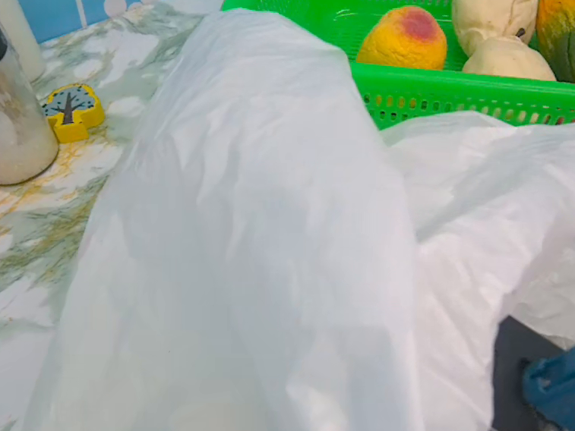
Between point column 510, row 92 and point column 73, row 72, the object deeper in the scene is point column 73, row 72.
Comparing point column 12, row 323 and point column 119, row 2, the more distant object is point column 119, row 2.
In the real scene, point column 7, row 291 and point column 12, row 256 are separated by 2.9 cm, point to point.
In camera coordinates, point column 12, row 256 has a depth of 35.8 cm.
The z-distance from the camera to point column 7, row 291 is 33.9 cm.
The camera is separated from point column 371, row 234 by 9.2 cm.
